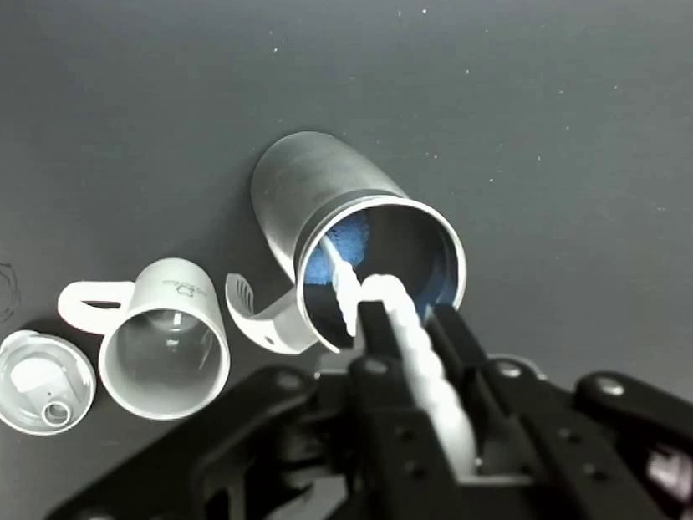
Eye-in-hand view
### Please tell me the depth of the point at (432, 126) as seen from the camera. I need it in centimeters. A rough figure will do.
53 centimeters from the camera.

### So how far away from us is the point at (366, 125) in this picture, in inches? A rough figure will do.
Its depth is about 20 inches.

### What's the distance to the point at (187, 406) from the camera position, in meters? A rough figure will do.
Depth: 0.43 meters.

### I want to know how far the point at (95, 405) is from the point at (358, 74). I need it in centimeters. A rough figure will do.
Close to 37 centimeters.

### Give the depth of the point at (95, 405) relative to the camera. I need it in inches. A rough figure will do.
It's 21 inches away.

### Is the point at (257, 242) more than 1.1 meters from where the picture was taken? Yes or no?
No

